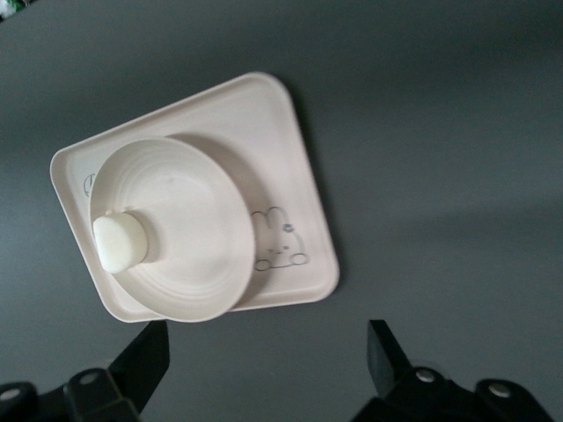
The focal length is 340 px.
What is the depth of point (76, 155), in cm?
39.1
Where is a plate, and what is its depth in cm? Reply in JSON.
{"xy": [194, 272], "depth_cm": 37.2}
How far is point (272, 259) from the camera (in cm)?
34.1
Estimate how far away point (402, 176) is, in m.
0.29
